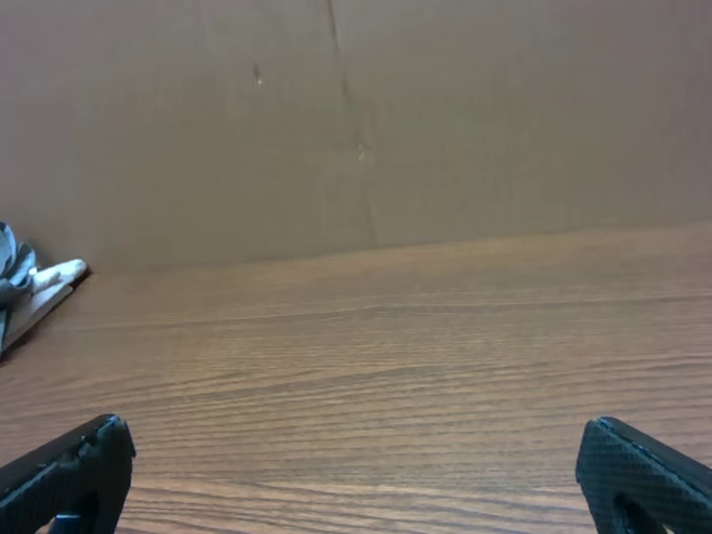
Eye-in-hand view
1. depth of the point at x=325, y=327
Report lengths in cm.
about 49.3 centimetres
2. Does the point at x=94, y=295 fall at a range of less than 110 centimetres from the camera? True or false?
true
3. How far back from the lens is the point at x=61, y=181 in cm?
about 67.0 centimetres
